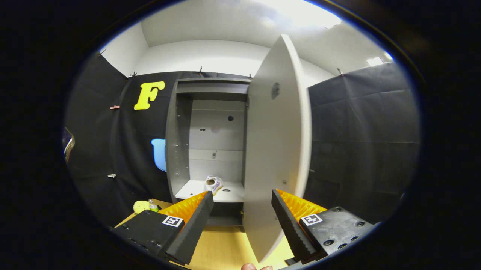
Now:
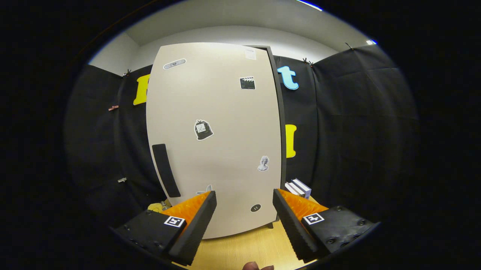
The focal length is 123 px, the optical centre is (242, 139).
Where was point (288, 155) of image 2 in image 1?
hidden
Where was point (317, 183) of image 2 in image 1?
hidden
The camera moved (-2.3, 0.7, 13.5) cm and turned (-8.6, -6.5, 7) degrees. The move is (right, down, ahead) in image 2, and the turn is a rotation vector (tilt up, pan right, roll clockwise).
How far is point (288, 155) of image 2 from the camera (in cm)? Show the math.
In image 1: hidden, so can't triangulate
Estimated depth ≈ 90.0 cm
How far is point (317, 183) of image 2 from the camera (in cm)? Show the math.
In image 1: hidden, so can't triangulate
Estimated depth ≈ 91.4 cm
